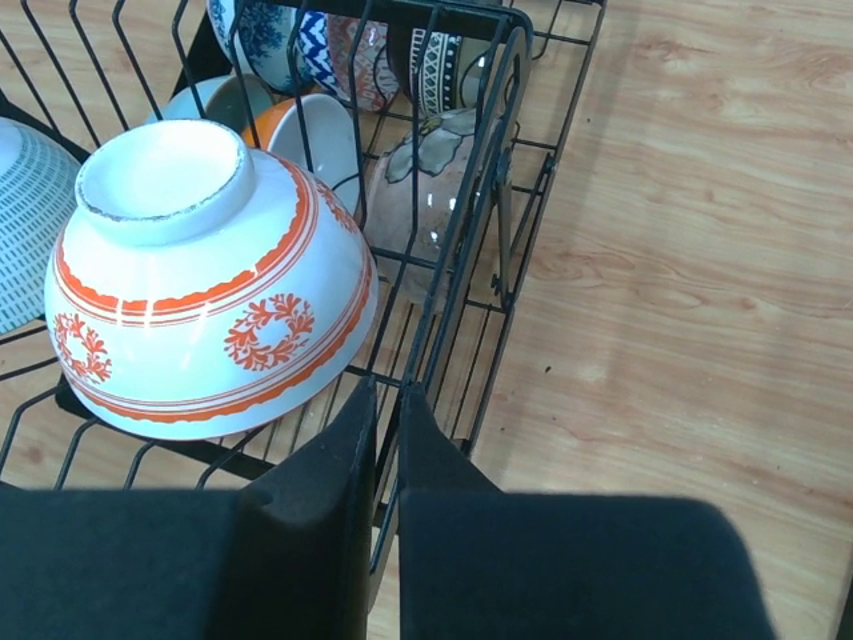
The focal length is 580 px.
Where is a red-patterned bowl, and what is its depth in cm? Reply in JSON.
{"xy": [209, 280], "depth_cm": 16.1}
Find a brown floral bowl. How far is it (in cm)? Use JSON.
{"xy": [436, 187], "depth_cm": 31.1}
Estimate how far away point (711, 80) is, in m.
0.43
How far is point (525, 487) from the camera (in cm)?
39.6
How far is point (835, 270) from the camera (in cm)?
39.4
